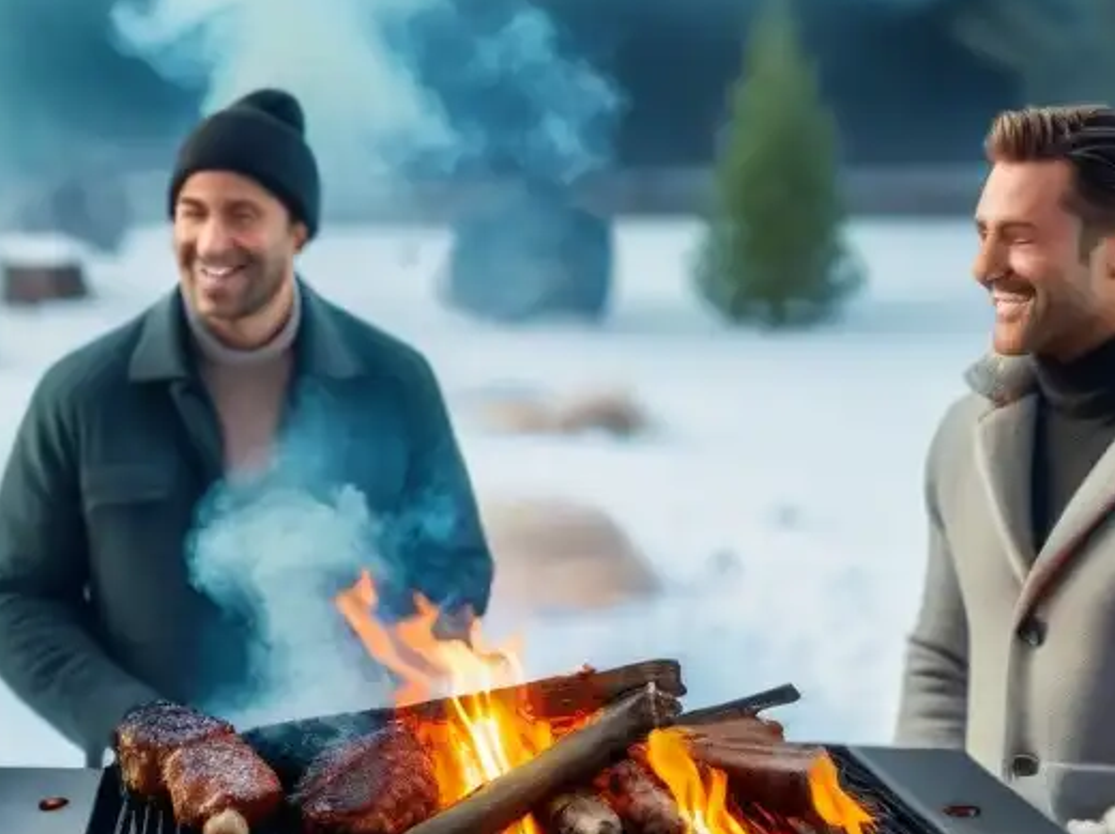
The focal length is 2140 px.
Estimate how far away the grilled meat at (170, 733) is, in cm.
231.6
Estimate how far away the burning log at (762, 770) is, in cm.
225.8
